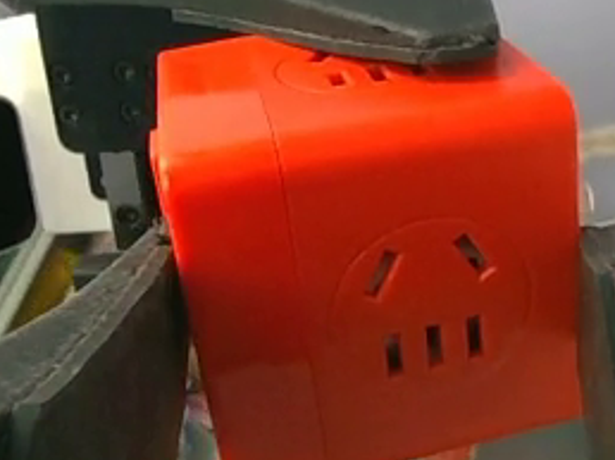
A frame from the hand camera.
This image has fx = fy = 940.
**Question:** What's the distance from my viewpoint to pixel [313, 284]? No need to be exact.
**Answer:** approx. 5 in

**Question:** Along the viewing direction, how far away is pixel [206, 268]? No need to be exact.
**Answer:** approx. 5 in

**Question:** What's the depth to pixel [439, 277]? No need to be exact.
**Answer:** approx. 5 in

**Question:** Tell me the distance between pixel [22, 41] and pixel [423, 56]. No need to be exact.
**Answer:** approx. 5 in

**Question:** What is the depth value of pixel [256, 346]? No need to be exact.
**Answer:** approx. 6 in

